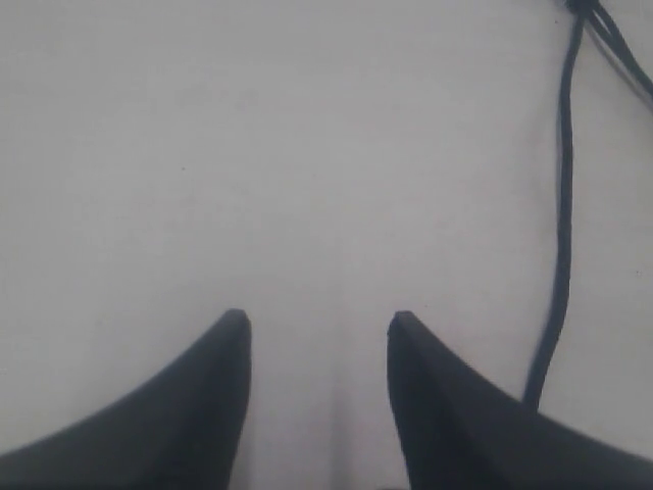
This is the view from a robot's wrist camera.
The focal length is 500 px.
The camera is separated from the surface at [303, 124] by 0.325 metres.
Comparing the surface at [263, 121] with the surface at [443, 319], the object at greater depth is the surface at [263, 121].
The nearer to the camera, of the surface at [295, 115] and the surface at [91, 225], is the surface at [91, 225].
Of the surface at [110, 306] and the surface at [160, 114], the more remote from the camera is the surface at [160, 114].
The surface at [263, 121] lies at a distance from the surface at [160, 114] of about 0.063 metres.
